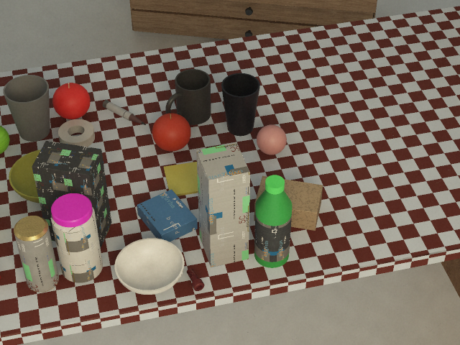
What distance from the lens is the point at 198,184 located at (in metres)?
1.453

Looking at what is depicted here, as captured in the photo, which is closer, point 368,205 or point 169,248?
point 169,248

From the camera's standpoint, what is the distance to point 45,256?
55.57 inches

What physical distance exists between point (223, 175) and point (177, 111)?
1.414ft

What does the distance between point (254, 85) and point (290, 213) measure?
0.362m

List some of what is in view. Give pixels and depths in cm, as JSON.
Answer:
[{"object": "bottle", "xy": [272, 224], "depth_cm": 142.9}, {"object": "bolt", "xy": [195, 280], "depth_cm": 146.0}]

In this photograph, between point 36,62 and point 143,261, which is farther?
point 36,62

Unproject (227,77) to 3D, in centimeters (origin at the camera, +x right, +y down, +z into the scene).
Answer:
(-0.5, -17.9, 170.2)

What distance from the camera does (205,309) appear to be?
2.417 metres

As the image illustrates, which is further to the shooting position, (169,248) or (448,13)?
(448,13)

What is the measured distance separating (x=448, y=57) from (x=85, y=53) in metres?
1.660

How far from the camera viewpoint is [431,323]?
238.3 centimetres

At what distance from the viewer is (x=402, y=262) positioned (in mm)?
1522

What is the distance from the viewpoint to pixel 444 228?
1565 millimetres

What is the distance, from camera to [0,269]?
1501mm

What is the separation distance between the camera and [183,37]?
10.868 ft

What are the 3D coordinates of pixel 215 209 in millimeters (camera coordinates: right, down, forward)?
(-23, 58, 1408)

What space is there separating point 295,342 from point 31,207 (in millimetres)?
980
